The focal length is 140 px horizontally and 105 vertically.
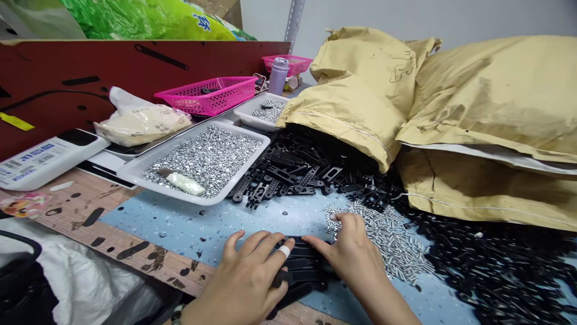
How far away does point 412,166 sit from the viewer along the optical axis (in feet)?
1.299

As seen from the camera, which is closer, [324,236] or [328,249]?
[328,249]

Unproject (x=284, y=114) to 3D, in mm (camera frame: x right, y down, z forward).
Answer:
(0, -170, 375)

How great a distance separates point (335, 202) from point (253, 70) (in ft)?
2.759

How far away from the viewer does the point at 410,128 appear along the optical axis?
306 millimetres

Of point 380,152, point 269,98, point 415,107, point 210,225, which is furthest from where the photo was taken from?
point 269,98

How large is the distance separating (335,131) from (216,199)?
0.282 metres

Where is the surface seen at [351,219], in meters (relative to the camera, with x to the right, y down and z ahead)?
(0.109, 0.123, 0.232)

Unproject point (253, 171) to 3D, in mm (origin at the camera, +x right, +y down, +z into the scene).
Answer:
(-72, 25, 330)

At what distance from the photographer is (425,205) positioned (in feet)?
1.089

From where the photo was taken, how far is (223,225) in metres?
0.257

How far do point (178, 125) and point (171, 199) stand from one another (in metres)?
0.218

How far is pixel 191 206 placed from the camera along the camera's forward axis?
0.270 metres

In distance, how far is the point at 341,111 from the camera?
1.028 ft

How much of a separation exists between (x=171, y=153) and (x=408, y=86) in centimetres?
70.2

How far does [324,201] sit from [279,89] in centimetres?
67.2

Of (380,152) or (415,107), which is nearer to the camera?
(380,152)

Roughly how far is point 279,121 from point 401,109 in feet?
1.344

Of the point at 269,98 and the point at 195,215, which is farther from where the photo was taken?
the point at 269,98

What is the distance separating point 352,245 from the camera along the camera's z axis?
0.202 m

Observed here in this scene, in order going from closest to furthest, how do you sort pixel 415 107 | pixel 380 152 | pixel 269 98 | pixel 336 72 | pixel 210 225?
pixel 210 225, pixel 380 152, pixel 415 107, pixel 336 72, pixel 269 98

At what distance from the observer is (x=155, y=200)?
10.36 inches

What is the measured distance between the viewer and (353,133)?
0.979 ft
